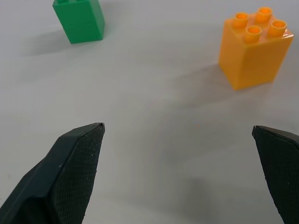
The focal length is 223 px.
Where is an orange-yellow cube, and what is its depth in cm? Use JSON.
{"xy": [255, 47], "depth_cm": 14.2}
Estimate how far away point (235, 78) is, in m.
0.163
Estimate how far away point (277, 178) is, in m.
0.081
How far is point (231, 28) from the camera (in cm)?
15.4
